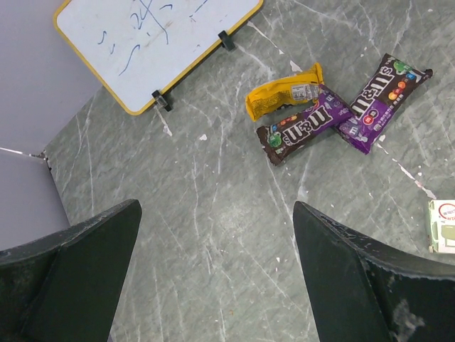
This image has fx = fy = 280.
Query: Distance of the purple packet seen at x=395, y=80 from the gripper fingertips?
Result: approx. 30.0 cm
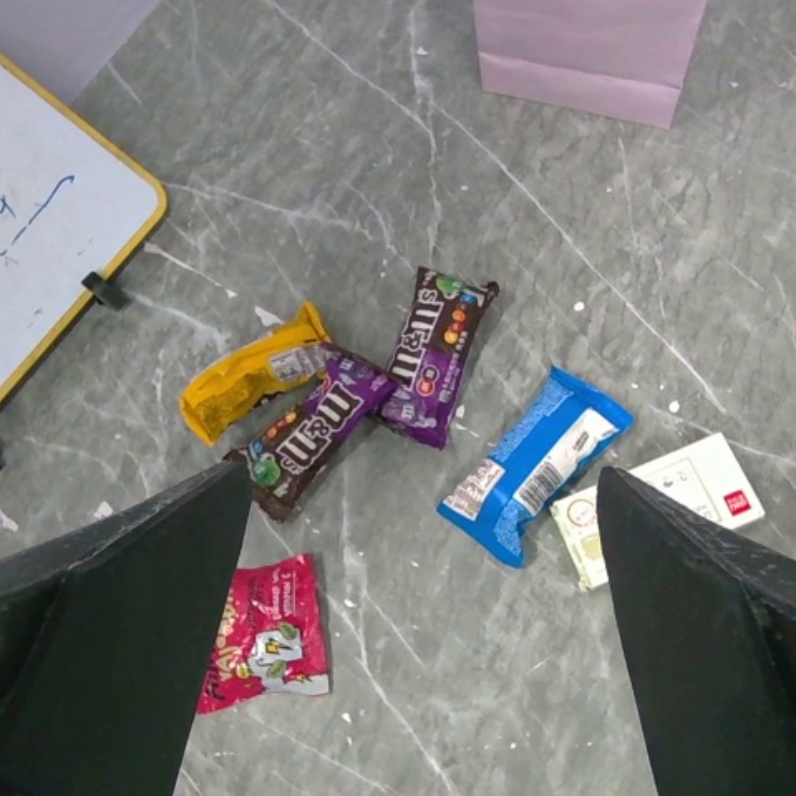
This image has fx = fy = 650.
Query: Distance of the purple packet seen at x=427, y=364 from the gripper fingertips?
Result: approx. 28.6 cm
